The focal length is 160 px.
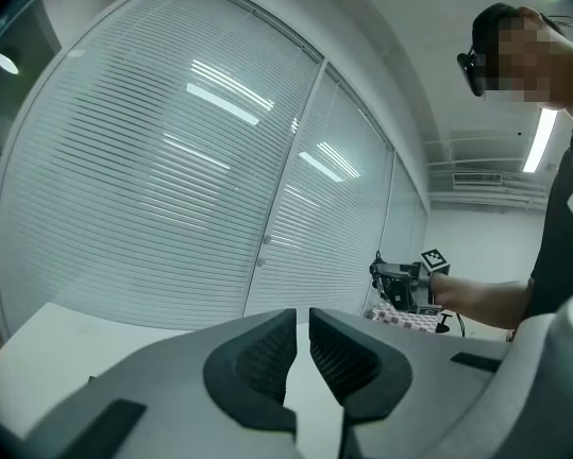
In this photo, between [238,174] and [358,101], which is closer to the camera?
[238,174]

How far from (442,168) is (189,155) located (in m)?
4.329

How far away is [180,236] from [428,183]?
14.456 ft

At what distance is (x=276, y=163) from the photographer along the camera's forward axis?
74.5 centimetres

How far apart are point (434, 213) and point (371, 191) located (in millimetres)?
3264

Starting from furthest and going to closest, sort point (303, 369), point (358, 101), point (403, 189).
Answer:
point (403, 189)
point (358, 101)
point (303, 369)

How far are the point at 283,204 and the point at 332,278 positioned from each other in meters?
0.654

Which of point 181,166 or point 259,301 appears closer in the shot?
point 181,166

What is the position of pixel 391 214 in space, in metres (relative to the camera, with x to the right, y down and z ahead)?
(1.195, -0.183, 1.599)

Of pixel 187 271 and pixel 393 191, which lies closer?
pixel 187 271

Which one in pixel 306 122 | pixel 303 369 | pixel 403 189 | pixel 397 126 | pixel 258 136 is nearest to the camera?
pixel 303 369

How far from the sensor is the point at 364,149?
118.5cm

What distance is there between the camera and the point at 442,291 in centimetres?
25.7

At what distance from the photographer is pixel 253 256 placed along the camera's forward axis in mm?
733

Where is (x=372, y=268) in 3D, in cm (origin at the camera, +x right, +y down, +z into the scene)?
(23.8, 10.9, 40.1)

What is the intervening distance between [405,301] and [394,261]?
189.8cm

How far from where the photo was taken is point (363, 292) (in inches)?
54.85

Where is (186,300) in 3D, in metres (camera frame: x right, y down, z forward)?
(-0.413, 0.284, 0.577)

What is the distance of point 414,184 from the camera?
2036 millimetres

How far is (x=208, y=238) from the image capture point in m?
0.619

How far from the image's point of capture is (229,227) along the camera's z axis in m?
0.660

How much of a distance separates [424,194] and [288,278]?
3.385 m

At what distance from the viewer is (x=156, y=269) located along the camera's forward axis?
510 mm
